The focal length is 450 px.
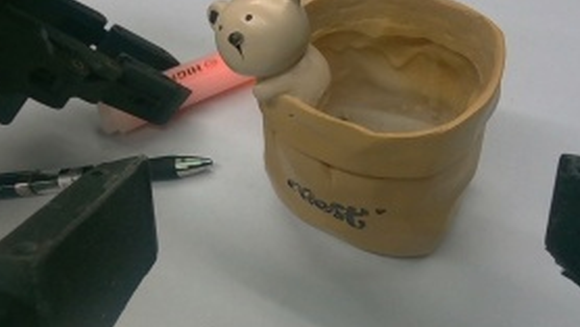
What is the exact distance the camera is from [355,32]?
16.9 cm

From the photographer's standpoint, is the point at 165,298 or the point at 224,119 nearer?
the point at 165,298

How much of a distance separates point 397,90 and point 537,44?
9.8cm

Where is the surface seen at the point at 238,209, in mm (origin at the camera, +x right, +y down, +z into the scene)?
(-22, 20, 204)

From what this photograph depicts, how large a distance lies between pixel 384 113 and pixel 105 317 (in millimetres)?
156

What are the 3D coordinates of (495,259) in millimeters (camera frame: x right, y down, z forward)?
(77, 36, 167)

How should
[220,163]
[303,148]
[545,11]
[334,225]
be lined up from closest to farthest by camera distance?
1. [303,148]
2. [334,225]
3. [220,163]
4. [545,11]

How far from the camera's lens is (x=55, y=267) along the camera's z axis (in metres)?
0.064

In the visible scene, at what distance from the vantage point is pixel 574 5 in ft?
0.796

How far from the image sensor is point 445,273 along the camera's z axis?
6.60 inches

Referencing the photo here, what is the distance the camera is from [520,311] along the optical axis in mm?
155

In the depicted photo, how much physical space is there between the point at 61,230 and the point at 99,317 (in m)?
0.017

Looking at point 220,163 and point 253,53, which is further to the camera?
point 220,163

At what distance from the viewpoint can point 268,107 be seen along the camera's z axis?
0.138 meters

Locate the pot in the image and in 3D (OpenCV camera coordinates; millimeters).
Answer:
[389, 157], at (27, -2, 124)

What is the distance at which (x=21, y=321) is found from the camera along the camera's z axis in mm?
62

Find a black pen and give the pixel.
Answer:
(63, 180)

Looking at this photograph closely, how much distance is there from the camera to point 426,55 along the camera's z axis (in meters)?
0.165

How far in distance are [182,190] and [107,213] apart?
0.464 feet
